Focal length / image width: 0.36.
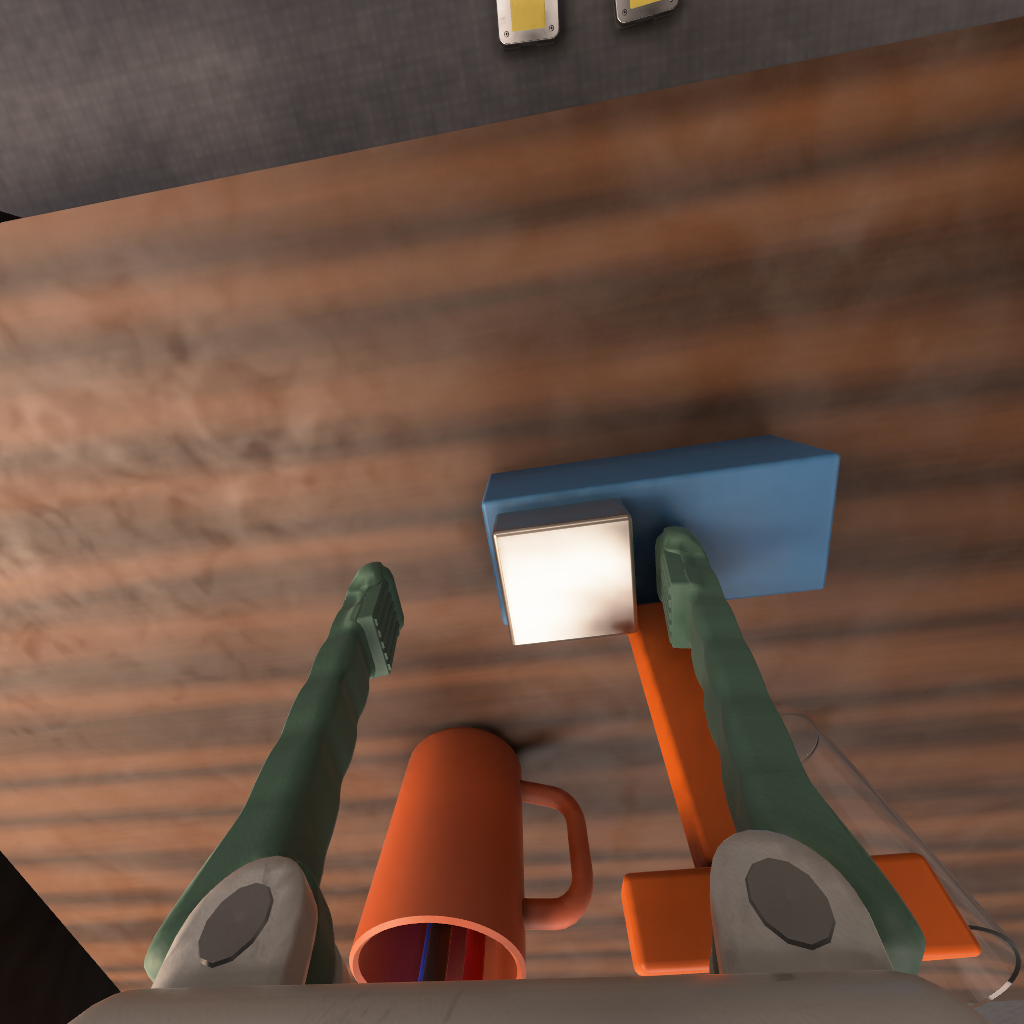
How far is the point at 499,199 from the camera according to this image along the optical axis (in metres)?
0.169

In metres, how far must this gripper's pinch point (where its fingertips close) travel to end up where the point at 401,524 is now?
0.082

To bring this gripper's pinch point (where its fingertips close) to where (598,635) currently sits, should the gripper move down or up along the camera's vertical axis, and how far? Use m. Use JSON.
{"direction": "down", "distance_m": 0.019}

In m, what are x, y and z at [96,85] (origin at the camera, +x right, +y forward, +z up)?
(-0.788, 0.772, 0.809)

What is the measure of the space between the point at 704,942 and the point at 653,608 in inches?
3.82

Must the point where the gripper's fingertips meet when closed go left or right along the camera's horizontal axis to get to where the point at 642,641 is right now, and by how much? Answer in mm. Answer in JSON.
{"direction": "right", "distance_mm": 46}

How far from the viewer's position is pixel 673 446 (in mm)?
202

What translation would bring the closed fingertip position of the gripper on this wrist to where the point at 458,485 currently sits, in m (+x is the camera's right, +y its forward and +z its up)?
(-0.033, 0.037, 0.043)

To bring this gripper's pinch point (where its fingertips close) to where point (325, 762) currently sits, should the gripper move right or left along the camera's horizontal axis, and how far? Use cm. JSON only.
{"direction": "left", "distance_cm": 4.8}

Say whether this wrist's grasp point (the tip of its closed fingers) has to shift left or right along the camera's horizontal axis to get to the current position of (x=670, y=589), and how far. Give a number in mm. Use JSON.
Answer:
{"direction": "right", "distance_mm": 46}

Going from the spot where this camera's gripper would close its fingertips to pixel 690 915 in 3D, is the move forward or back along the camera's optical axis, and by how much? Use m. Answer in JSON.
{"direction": "back", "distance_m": 0.074}

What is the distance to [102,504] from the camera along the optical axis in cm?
21.9

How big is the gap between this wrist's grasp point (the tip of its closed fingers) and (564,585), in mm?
28

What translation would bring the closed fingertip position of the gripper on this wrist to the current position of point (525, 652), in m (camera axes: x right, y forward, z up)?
(0.003, 0.071, -0.056)

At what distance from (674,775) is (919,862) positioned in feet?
0.189

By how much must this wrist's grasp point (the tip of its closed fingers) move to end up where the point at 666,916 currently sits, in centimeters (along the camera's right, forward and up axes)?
(3.3, -7.4, -7.1)

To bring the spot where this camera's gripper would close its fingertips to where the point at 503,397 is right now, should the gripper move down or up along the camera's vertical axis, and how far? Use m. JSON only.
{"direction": "up", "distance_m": 0.084}

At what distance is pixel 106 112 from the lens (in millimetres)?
786

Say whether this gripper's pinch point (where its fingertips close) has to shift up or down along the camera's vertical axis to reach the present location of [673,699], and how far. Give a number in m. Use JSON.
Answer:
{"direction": "down", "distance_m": 0.036}

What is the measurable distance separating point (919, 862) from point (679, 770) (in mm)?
56
